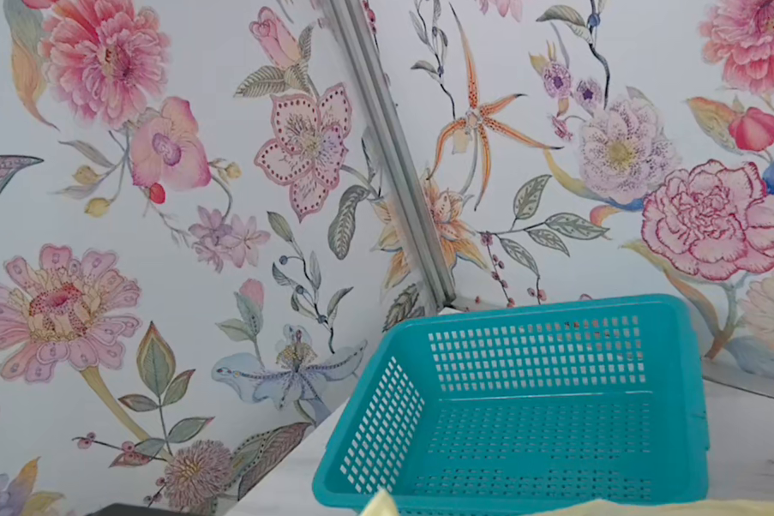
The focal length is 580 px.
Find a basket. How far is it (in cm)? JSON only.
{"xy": [534, 409], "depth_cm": 69.0}
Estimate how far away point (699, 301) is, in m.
0.662
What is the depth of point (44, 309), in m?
0.609
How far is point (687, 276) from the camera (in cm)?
65.7
